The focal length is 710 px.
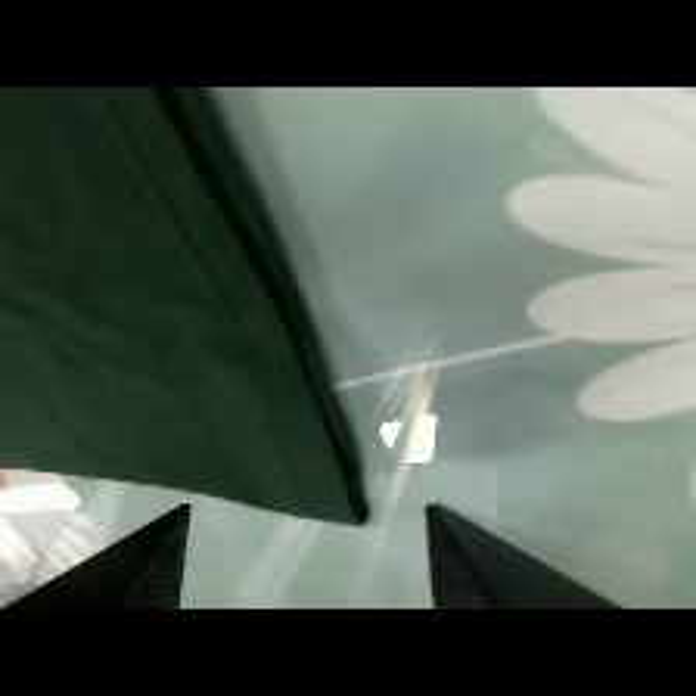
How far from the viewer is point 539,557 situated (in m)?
0.195

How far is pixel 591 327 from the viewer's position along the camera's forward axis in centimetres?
14.4

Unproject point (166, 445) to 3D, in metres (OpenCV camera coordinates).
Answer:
(-0.047, 0.021, 0.248)

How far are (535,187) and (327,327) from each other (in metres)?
0.063

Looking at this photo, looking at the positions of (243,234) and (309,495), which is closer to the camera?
(243,234)

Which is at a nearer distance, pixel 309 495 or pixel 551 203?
pixel 551 203

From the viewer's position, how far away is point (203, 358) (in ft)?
0.685

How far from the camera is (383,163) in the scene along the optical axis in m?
0.142

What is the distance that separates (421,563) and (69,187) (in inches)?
5.92

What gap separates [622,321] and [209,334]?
0.108 metres

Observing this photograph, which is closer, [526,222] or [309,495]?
[526,222]

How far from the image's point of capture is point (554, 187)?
13.0cm

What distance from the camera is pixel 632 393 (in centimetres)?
15.0

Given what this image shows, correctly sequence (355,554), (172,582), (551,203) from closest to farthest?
(551,203), (172,582), (355,554)

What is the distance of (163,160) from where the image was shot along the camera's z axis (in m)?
0.168

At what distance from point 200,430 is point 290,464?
3.3 cm

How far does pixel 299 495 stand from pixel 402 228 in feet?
0.356

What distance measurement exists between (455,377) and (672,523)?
0.061 meters

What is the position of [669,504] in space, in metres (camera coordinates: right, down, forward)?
(0.084, 0.027, 0.164)

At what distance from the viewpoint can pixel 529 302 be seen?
5.80 inches

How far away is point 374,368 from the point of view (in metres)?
0.179

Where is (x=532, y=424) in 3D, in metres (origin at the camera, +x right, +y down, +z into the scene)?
(0.054, 0.009, 0.167)

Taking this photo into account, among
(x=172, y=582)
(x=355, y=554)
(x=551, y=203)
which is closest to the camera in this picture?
(x=551, y=203)
